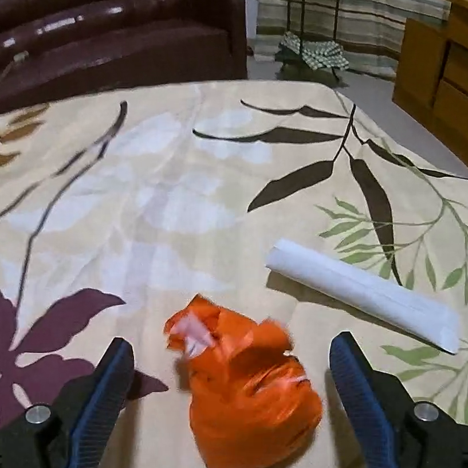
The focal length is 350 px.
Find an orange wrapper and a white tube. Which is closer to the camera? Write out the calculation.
Orange wrapper: at (255, 405), depth ≈ 9.0 cm
White tube: at (431, 320), depth ≈ 13.4 cm
Compare the depths: 9.0 < 13.4
Closer: orange wrapper
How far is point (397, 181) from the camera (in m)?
0.218
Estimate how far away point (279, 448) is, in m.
0.094
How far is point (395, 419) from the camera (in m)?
0.070
